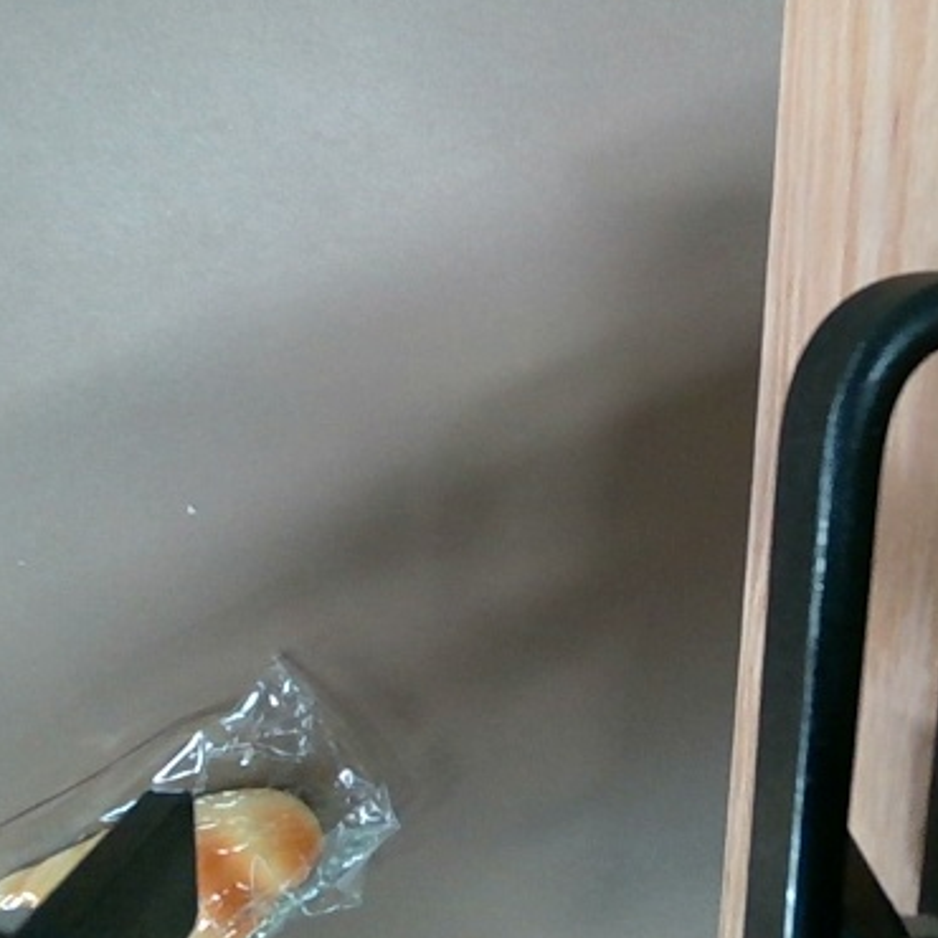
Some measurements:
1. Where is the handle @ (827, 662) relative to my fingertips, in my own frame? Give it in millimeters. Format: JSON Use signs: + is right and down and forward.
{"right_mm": 41, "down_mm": -40, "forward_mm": -55}
